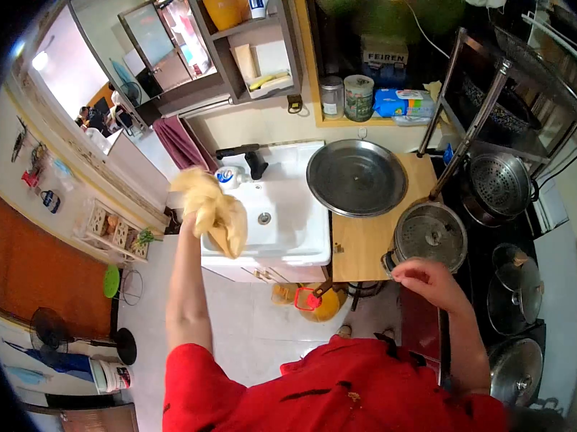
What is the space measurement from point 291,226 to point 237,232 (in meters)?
0.524

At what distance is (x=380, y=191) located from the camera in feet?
2.209

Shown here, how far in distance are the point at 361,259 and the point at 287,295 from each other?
58.4 centimetres

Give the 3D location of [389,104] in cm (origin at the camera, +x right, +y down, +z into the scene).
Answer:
(33.4, -38.7, 63.4)

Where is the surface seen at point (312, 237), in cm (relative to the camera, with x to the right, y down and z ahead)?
(8.2, 7.4, 74.4)

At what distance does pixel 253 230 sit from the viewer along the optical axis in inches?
40.18

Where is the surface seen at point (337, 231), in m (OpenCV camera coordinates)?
(0.165, 0.053, 0.734)

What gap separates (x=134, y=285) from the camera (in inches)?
65.83

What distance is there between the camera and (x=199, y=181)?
47.7 cm

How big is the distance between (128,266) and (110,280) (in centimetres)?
37.8

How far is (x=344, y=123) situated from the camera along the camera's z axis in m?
0.757

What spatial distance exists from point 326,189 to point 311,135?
26.0cm

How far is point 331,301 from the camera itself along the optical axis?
3.802 ft

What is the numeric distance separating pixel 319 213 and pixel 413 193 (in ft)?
1.249

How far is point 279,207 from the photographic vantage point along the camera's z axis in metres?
1.031

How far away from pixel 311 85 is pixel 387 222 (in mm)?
531

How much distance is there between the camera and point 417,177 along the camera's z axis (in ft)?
2.525

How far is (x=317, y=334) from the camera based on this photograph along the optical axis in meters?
1.230
